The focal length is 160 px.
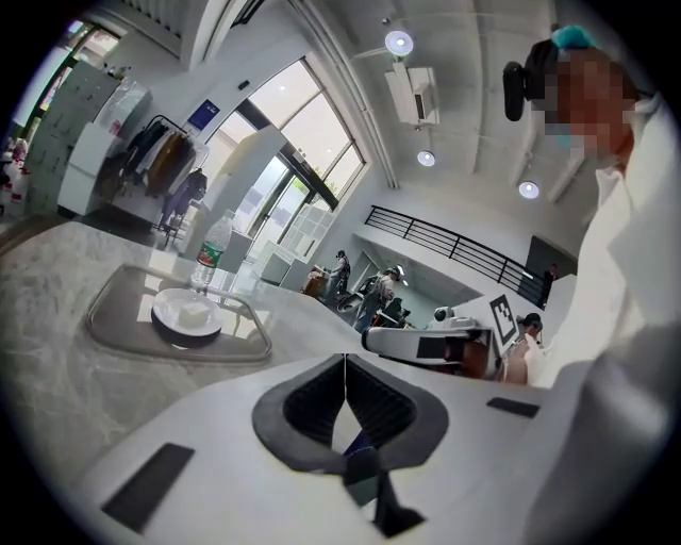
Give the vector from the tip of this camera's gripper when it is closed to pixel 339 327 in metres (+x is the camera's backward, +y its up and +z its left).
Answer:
(-0.677, -0.223, 0.018)

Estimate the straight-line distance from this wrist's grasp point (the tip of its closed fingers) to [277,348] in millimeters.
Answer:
333

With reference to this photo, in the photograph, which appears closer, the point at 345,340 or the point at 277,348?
the point at 277,348

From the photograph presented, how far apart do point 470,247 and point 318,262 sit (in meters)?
4.49

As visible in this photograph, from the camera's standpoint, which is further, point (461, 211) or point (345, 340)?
point (461, 211)

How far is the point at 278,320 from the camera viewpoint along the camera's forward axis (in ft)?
1.62

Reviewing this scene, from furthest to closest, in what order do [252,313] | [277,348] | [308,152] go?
[308,152] > [252,313] > [277,348]

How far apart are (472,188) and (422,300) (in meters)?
4.65

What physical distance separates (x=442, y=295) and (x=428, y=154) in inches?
193.67

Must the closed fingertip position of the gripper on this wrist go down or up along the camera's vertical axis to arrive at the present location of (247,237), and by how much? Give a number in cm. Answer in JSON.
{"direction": "up", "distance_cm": 45.8}

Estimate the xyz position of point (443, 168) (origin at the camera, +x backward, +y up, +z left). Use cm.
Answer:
(-453.5, 367.8, -357.3)

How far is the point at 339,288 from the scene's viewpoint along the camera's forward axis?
14.140 feet

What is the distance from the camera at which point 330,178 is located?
4.23 metres

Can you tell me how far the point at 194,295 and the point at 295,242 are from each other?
3.28 metres

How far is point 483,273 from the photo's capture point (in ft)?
11.71

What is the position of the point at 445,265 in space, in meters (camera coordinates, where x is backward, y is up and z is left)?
(-4.008, 0.197, -2.865)

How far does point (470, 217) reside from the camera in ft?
13.07

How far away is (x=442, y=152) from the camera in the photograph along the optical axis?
3993 mm

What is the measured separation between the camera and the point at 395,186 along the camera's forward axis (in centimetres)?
543.4

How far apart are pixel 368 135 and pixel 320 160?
5.589ft

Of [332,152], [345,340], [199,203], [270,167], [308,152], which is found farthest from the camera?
[332,152]

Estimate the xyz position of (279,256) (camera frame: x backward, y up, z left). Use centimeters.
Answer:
(-296.7, 32.1, 120.4)

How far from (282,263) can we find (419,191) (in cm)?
511.3

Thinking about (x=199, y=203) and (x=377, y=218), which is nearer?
(x=199, y=203)

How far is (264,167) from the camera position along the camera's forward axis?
56.60 inches

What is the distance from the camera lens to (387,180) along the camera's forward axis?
5.39m

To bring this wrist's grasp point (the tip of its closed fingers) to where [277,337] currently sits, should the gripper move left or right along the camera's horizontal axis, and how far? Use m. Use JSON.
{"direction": "left", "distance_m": 0.185}
